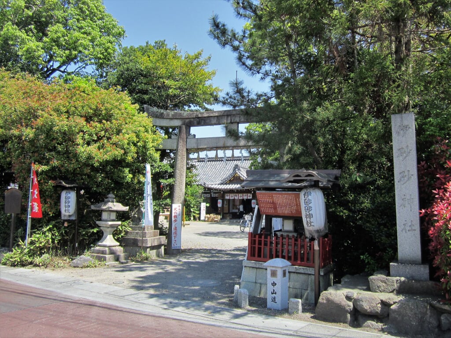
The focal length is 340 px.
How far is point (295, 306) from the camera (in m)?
6.703
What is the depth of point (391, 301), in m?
5.926
